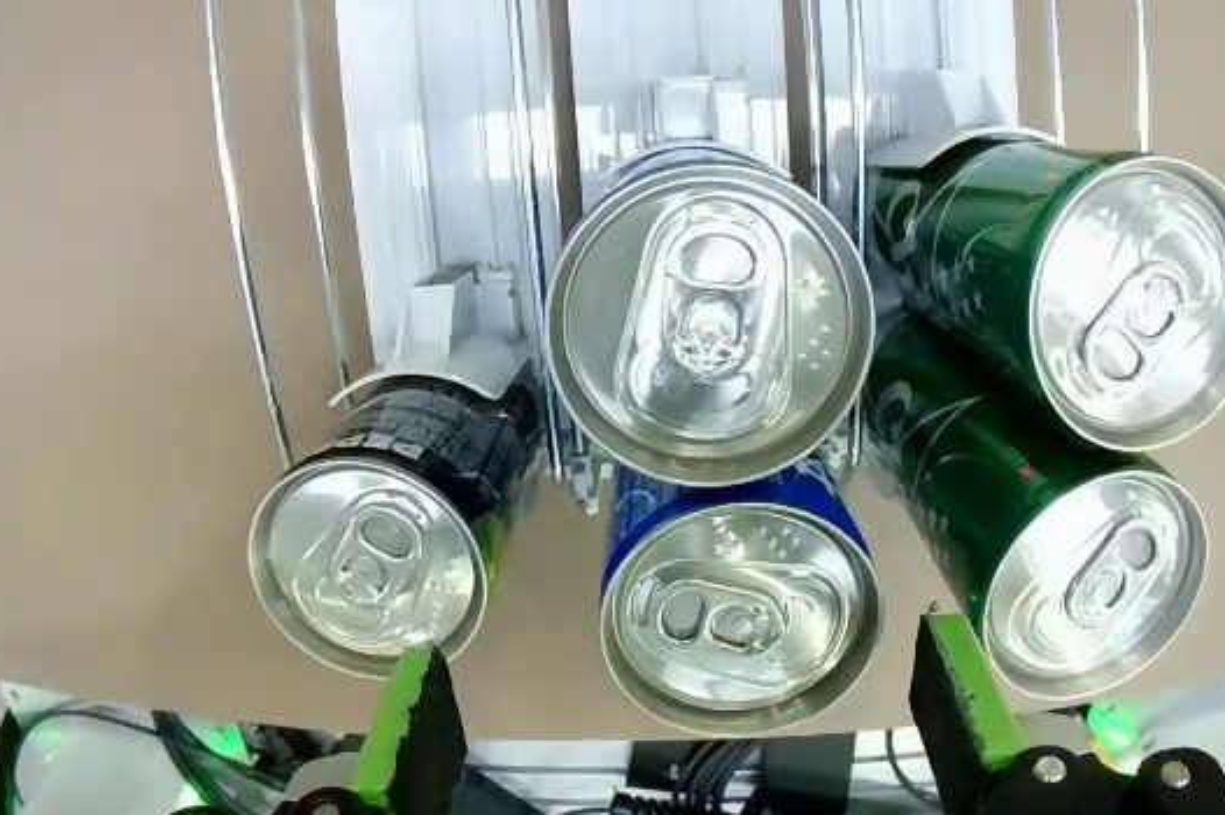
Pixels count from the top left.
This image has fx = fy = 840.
Query: Estimate the blue can's real width, not how big it looks in the image.
Result: 49 millimeters
Query: Give me the range from the camera to the blue can.
Result: 146 millimeters
